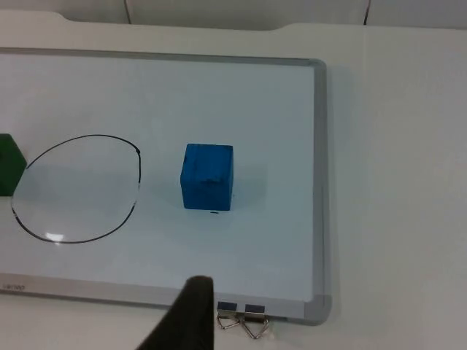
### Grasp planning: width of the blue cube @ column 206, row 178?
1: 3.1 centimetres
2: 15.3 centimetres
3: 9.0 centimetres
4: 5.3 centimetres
4: 5.3 centimetres

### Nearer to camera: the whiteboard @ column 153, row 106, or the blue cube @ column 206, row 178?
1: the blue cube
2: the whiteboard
1: the blue cube

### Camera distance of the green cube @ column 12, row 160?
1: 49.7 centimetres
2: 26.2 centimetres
1: 49.7 centimetres

